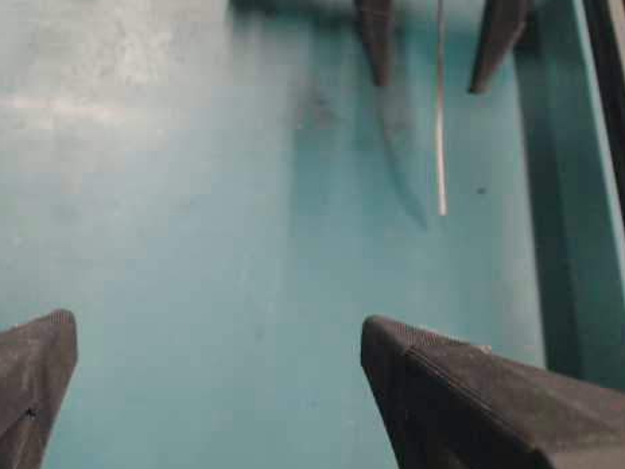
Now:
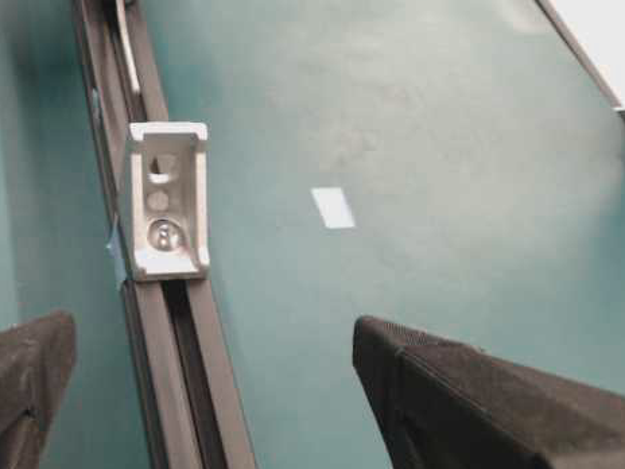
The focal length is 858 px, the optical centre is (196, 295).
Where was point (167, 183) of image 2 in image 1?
out of view
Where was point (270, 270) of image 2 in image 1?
out of view
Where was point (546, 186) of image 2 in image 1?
out of view
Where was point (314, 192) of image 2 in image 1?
out of view
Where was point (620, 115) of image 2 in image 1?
out of view
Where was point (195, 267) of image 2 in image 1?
out of view
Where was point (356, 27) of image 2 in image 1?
out of view
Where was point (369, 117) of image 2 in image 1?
out of view
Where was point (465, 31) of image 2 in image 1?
out of view
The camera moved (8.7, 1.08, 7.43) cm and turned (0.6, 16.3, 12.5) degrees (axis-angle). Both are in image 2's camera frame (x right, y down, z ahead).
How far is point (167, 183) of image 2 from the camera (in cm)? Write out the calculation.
In image 1: out of view, so can't triangulate
Depth by eye ≈ 21.3 cm
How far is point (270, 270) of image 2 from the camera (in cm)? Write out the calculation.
In image 1: out of view, so can't triangulate
Depth by eye ≈ 26.4 cm
